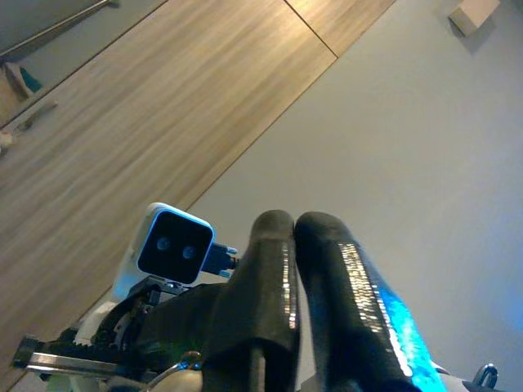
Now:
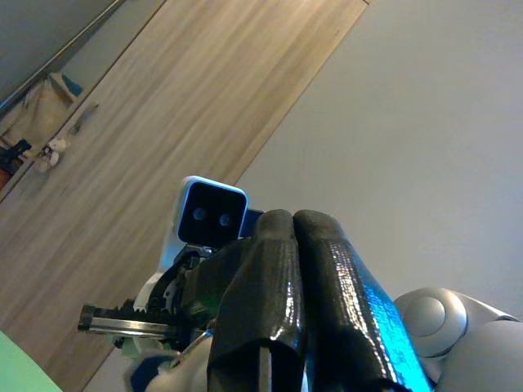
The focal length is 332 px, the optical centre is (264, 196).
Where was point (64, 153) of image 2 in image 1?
[9, 149]
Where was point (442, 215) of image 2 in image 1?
[385, 259]
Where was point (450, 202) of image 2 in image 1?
[394, 248]
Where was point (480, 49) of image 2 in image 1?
[430, 114]
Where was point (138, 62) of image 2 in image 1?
[108, 69]
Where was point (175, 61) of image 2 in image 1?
[147, 75]
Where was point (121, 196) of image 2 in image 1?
[66, 203]
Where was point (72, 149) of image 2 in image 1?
[18, 145]
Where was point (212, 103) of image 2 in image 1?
[179, 122]
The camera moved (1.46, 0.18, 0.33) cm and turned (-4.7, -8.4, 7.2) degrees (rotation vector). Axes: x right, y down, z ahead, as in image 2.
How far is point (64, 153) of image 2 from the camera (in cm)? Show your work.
In image 1: (9, 149)
Lens distortion: small
Corrected for the turn = (9, 149) rotated by (4.7, 8.4, -7.2) degrees = (72, 154)
Shift in x = 72 − 64 = 8 px, too small to triangulate
Estimated depth ≈ 92.0 cm
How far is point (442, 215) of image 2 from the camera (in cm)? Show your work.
In image 1: (385, 259)
Lens distortion: small
Corrected for the turn = (385, 259) rotated by (4.7, 8.4, -7.2) degrees = (448, 215)
Shift in x = 448 − 442 = 6 px, too small to triangulate
Estimated depth ≈ 81.3 cm
